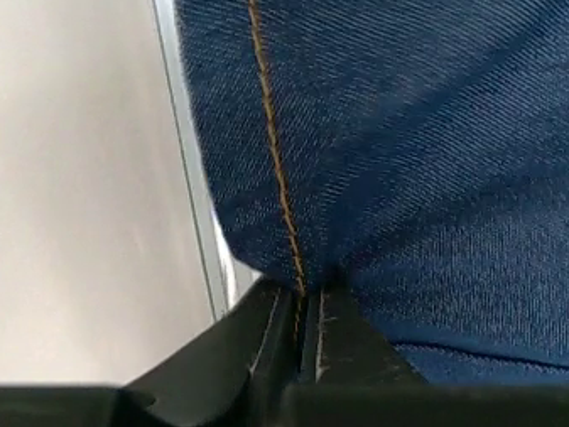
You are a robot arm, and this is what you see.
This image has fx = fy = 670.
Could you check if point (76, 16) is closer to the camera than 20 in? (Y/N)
Y
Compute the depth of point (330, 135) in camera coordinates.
151 mm
